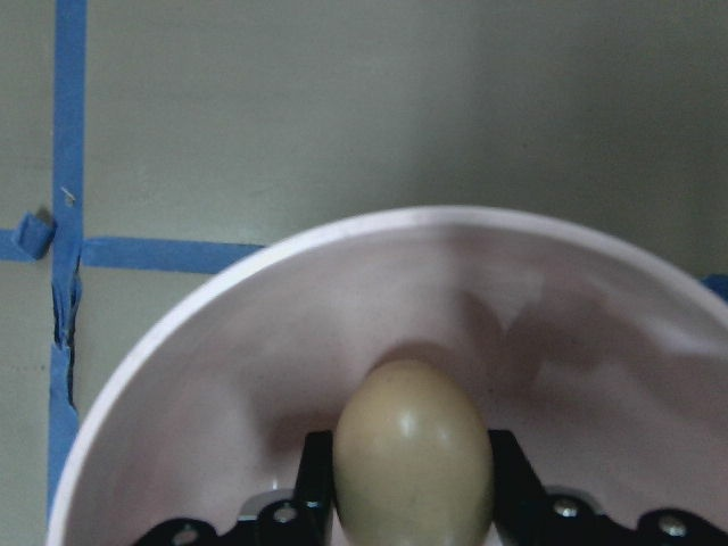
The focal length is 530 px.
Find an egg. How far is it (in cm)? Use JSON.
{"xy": [413, 455], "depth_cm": 12.7}
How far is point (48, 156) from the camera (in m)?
0.163
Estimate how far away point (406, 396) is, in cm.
13.3
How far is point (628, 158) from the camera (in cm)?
15.6
